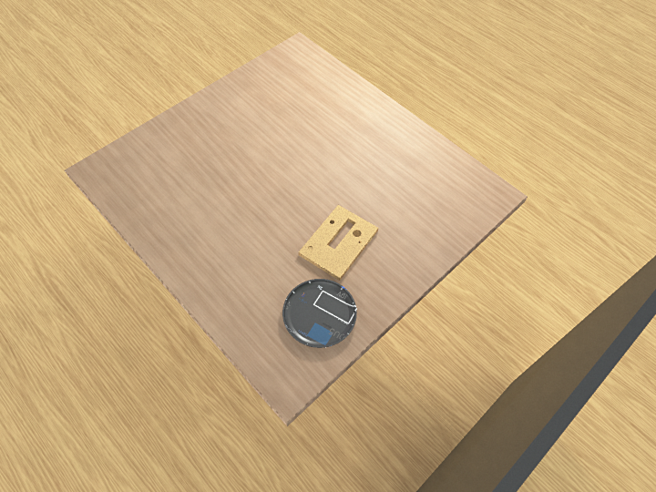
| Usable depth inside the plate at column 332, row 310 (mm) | 11 millimetres |
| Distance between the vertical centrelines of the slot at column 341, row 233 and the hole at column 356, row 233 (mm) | 35 millimetres |
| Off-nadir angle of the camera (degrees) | 31 deg |
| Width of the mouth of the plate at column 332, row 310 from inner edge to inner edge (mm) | 149 millimetres |
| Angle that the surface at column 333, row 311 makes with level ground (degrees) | 0 deg |
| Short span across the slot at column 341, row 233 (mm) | 21 millimetres |
